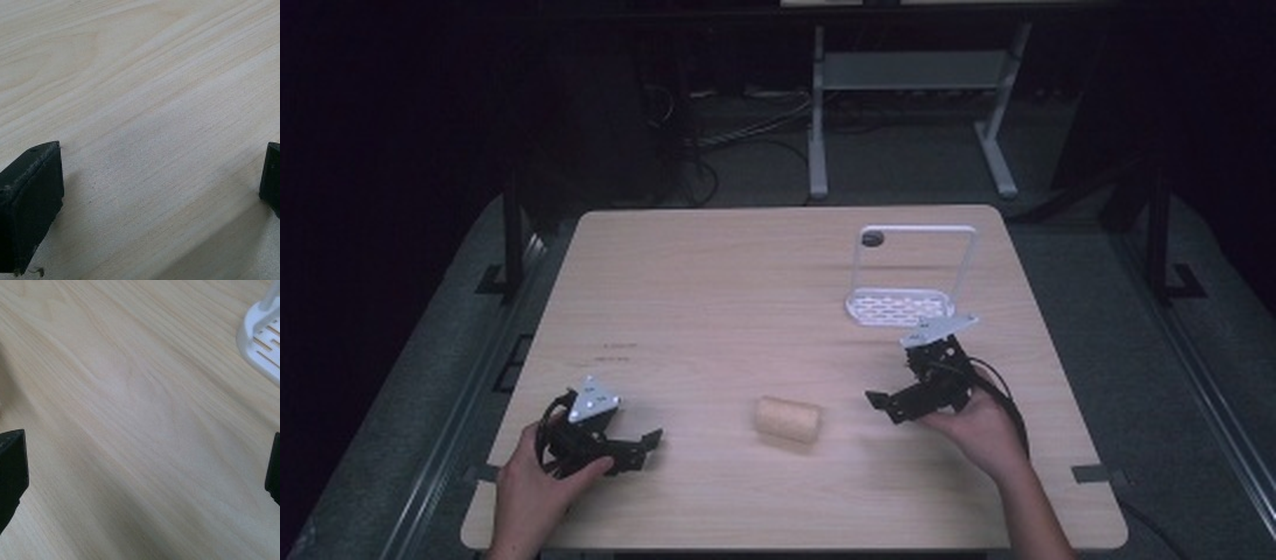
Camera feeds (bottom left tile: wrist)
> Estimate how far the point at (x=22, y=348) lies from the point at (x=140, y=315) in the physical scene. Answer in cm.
The distance is about 10cm.
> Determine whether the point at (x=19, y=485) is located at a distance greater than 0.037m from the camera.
yes
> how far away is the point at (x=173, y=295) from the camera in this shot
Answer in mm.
Around 217mm.
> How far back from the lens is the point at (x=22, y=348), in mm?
Roughly 185mm.
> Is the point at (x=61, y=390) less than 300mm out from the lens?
yes
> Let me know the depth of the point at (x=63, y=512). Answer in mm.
136mm from the camera.
